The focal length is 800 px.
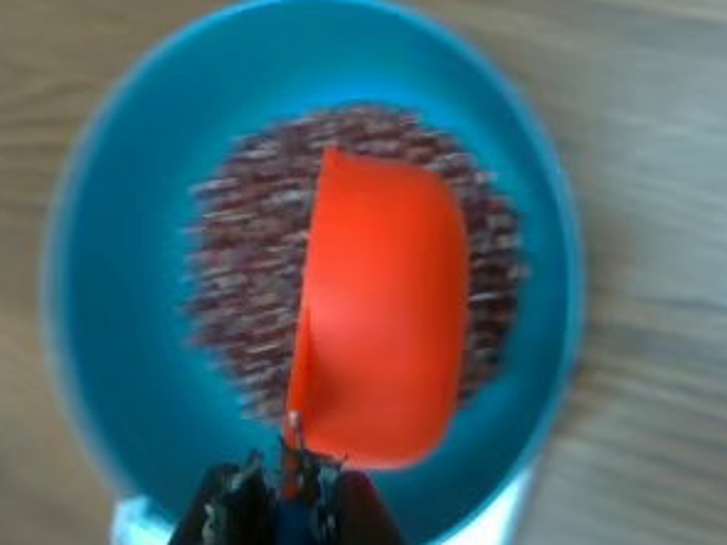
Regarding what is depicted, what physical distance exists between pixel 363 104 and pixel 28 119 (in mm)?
204

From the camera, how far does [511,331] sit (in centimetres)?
25.8

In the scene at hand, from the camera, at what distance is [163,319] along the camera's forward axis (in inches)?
11.33

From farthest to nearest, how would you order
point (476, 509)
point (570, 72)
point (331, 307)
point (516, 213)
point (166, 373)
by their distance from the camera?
point (570, 72)
point (166, 373)
point (516, 213)
point (476, 509)
point (331, 307)

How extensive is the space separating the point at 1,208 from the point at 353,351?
1.018 feet

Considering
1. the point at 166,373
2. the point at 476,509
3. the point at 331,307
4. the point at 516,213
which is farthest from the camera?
the point at 166,373

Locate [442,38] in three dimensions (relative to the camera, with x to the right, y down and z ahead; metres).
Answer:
(0.021, -0.063, 0.213)

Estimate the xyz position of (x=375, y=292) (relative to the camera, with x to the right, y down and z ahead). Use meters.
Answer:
(0.002, 0.003, 0.148)

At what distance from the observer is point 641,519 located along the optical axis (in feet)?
0.958

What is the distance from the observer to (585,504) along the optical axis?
0.298 metres

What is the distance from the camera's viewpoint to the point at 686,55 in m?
0.289

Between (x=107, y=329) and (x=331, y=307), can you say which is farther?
(x=107, y=329)

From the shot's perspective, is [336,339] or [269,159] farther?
[269,159]

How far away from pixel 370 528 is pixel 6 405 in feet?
1.182

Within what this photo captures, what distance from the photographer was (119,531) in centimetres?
35.6

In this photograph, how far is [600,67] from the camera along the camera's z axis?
29.9cm

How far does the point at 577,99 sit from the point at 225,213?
138mm

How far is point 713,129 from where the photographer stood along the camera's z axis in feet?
0.938

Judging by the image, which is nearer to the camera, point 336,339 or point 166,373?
point 336,339

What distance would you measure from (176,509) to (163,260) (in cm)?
9.1

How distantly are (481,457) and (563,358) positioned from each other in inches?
2.23

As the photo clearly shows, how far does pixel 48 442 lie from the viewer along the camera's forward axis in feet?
1.246

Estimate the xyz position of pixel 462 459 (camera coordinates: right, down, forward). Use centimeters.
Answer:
(3.0, 5.7, 25.4)
